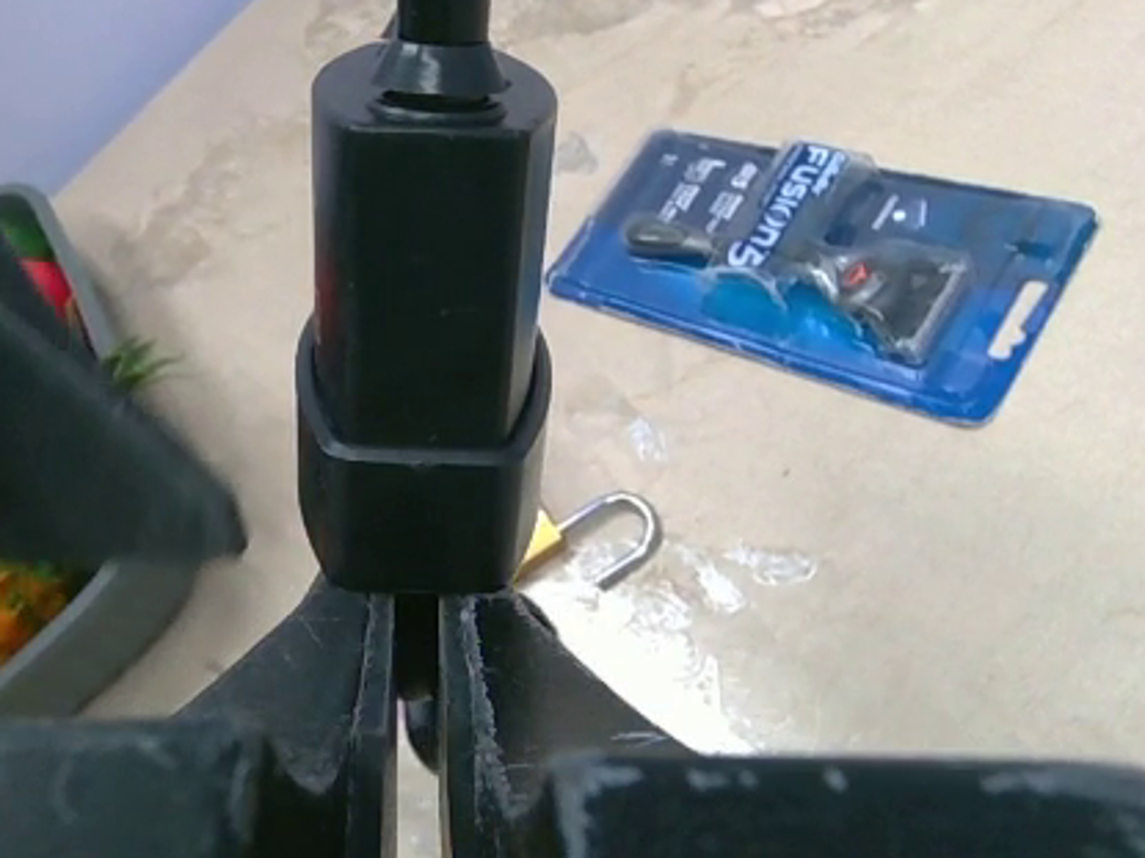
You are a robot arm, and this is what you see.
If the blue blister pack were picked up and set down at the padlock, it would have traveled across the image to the left.
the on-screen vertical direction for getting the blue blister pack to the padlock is down
